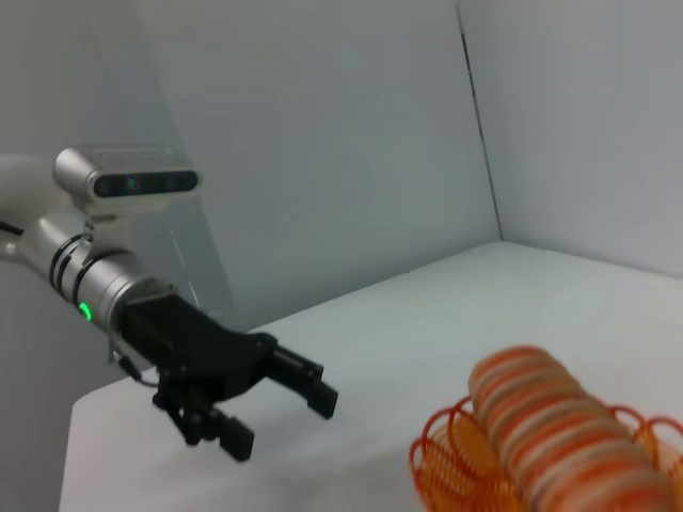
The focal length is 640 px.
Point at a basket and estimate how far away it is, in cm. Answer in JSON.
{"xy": [459, 474], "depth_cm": 40.6}
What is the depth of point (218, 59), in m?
0.79
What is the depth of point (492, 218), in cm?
93.3
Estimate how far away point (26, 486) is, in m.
1.25
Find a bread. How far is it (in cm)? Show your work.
Position in the image: (570, 458)
Edges: (516, 485), (607, 410)
Size in pixels = √((607 - 516)² + (485 - 410)²) = 118 px
True size ≈ 6.4 cm
Depth = focal length · true size / size in pixels = 640 · 6.4 / 118 = 34.7 cm
